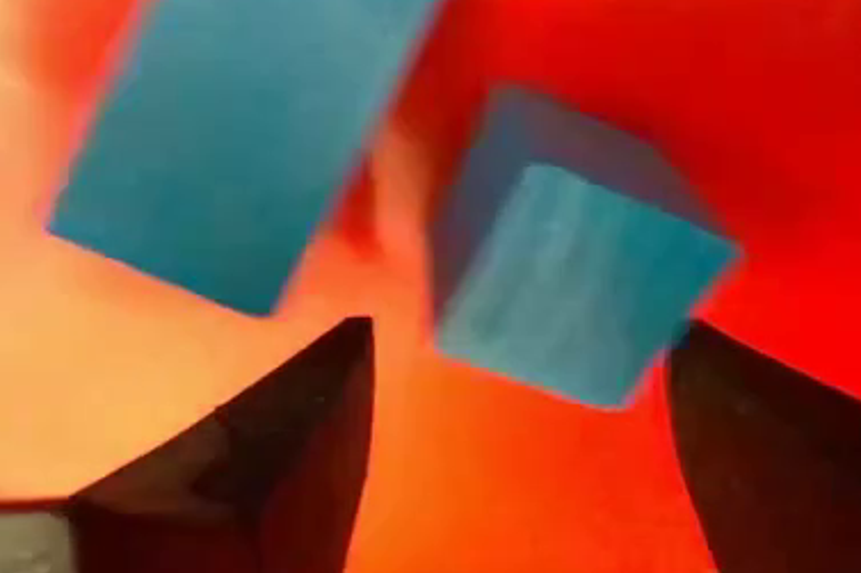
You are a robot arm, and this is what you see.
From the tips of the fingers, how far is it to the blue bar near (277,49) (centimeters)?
roughly 5.6cm
